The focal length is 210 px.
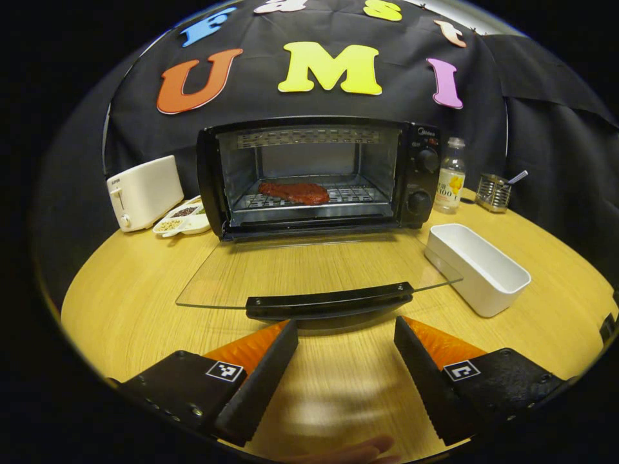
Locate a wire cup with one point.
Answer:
(496, 192)

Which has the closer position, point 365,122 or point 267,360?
point 267,360

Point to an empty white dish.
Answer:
(476, 267)

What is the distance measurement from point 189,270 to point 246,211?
13.0cm

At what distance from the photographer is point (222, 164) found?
24.6cm

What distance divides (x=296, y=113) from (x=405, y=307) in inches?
22.79

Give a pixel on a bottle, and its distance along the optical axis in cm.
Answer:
[451,177], 30.7 cm

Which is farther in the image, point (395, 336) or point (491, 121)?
point (491, 121)

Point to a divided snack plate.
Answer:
(183, 220)

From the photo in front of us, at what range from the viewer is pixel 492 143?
1.610 feet

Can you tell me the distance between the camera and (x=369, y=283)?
20.4cm

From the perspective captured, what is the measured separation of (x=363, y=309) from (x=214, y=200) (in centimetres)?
23.4

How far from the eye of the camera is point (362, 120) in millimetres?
205

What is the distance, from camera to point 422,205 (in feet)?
0.820

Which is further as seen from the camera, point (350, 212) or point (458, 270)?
point (350, 212)

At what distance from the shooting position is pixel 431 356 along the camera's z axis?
0.240 ft

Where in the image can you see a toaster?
(144,192)

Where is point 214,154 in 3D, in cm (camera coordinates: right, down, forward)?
(-12.5, -10.9, 22.6)

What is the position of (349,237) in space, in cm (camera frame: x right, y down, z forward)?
(5.8, 0.9, 29.5)

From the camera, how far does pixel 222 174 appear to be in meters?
0.252

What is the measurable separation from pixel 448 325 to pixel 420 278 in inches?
2.94

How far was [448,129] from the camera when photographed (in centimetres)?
51.5

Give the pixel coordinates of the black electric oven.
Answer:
(318,174)
